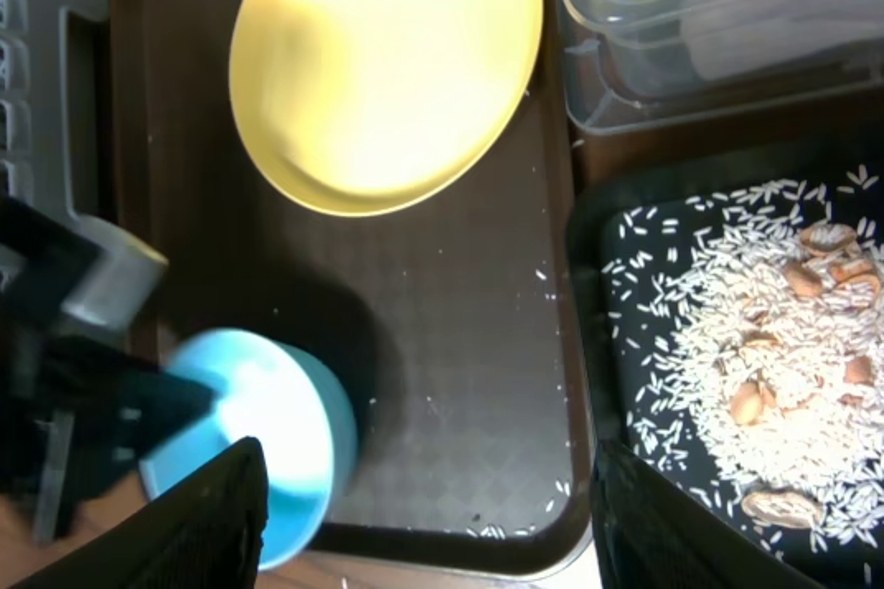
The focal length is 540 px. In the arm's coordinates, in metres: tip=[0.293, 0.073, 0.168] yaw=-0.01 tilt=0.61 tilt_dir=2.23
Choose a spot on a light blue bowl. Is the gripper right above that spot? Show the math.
Light blue bowl: pixel (282, 405)
Where the gripper would land: (570, 375)
Offset right in the picture ≈ -0.162 m
Offset up in the picture ≈ -0.025 m
Picture right, in the arm's axes = (cos(yaw), sin(yaw)) = (cos(-0.01), sin(-0.01)) = (1.000, -0.010)
Picture up, in the arm's axes = (-sin(yaw), cos(yaw)) = (0.010, 1.000)
Move = offset right × picture right + offset up × picture up = -0.162 × (1.000, -0.010) + (-0.025) × (0.010, 1.000) = (-0.162, -0.023) m
New position = tip + move = (0.293, 0.073) + (-0.162, -0.023) = (0.131, 0.050) m
Length of the move = √((-0.162)² + (-0.023)²) = 0.164 m
Lined up (within 0.02 m)? 0.164 ≥ 0.02, so no
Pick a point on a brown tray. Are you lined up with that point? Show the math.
Brown tray: pixel (406, 294)
Where the gripper would land: (570, 375)
Offset right in the picture ≈ -0.087 m
Offset up in the picture ≈ 0.039 m
Picture right, in the arm's axes = (cos(yaw), sin(yaw)) = (cos(-0.01), sin(-0.01)) = (1.000, -0.010)
Picture up, in the arm's axes = (-sin(yaw), cos(yaw)) = (0.010, 1.000)
Move = offset right × picture right + offset up × picture up = -0.087 × (1.000, -0.010) + 0.039 × (0.010, 1.000) = (-0.087, 0.040) m
New position = tip + move = (0.293, 0.073) + (-0.087, 0.040) = (0.206, 0.113) m
Length of the move = √((-0.087)² + 0.040²) = 0.096 m
Lined up (within 0.02 m)? 0.096 ≥ 0.02, so no
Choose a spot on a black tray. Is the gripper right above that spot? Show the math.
Black tray: pixel (817, 159)
Where the gripper would land: (570, 375)
Offset right in the picture ≈ 0.099 m
Offset up in the picture ≈ 0.093 m
Picture right, in the arm's axes = (cos(yaw), sin(yaw)) = (cos(-0.01), sin(-0.01)) = (1.000, -0.010)
Picture up, in the arm's axes = (-sin(yaw), cos(yaw)) = (0.010, 1.000)
Move = offset right × picture right + offset up × picture up = 0.099 × (1.000, -0.010) + 0.093 × (0.010, 1.000) = (0.100, 0.092) m
New position = tip + move = (0.293, 0.073) + (0.100, 0.092) = (0.393, 0.165) m
Length of the move = √(0.100² + 0.092²) = 0.136 m
Lined up (within 0.02 m)? 0.136 ≥ 0.02, so no
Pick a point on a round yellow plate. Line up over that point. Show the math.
Round yellow plate: pixel (381, 78)
Where the gripper would land: (570, 375)
Offset right in the picture ≈ -0.101 m
Offset up in the picture ≈ 0.159 m
Picture right, in the arm's axes = (cos(yaw), sin(yaw)) = (cos(-0.01), sin(-0.01)) = (1.000, -0.010)
Picture up, in the arm's axes = (-sin(yaw), cos(yaw)) = (0.010, 1.000)
Move = offset right × picture right + offset up × picture up = -0.101 × (1.000, -0.010) + 0.159 × (0.010, 1.000) = (-0.099, 0.160) m
New position = tip + move = (0.293, 0.073) + (-0.099, 0.160) = (0.194, 0.233) m
Length of the move = √((-0.099)² + 0.160²) = 0.188 m
Lined up already (within 0.02 m)? 0.188 ≥ 0.02, so no
